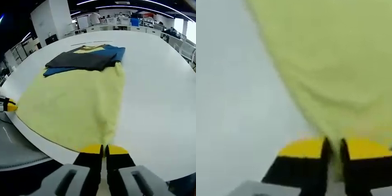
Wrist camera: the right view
Input: what depth is the yellow garment at <380, 34> at
Give it in inches. Number only.
Output: 5.9
Input: how far away is the spot at pixel <332, 45> from the camera in this shot
Give it in inches. Number only.
Output: 6.0
Input: Less than 10 inches between the lens and the spot at pixel <319, 34>? Return a boolean.
Output: true
